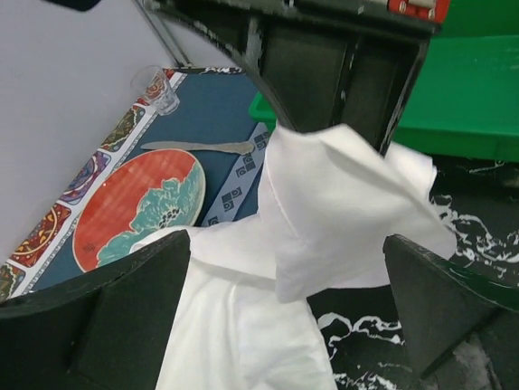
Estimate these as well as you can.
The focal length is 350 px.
* **the green tray at (495,95) forward separation from fingertips along the gripper's axis (millimetres):** 308
* **L/R offset from the fingertips to the green tray at (495,95) (millimetres; positive means right):** 260
